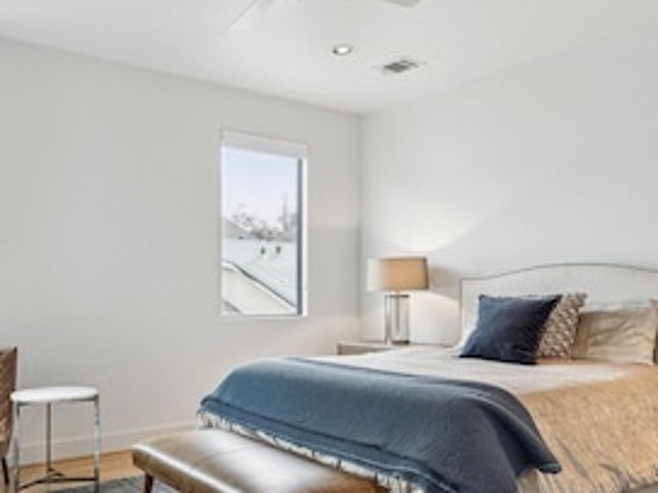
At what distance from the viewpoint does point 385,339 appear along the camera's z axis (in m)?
5.43

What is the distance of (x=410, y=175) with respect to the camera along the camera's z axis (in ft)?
18.2

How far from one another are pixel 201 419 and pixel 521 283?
2413mm

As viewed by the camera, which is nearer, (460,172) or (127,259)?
(127,259)

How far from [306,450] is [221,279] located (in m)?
2.43

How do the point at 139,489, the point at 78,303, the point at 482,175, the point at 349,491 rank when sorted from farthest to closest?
the point at 482,175 → the point at 78,303 → the point at 139,489 → the point at 349,491

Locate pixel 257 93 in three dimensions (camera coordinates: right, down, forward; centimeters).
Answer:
(-61, -119, 525)

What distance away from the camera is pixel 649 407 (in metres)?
3.15

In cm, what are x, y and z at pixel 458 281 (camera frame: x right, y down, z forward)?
(96, 30, 516)

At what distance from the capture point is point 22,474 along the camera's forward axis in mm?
3586

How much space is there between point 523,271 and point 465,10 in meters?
1.74

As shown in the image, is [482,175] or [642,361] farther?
[482,175]

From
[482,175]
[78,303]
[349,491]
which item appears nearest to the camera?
[349,491]

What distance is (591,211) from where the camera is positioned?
14.6ft

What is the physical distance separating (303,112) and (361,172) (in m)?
0.79

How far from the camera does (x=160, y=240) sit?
458 centimetres

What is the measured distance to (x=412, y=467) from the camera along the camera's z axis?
2.28 meters

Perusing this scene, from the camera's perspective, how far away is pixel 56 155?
4.10 metres

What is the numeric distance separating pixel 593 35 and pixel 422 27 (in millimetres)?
1089

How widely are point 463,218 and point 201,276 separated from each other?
204 cm

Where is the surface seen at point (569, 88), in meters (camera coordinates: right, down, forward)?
(1.53, -1.00, 4.59)

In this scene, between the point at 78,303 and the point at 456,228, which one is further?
the point at 456,228

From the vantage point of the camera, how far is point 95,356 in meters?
4.19
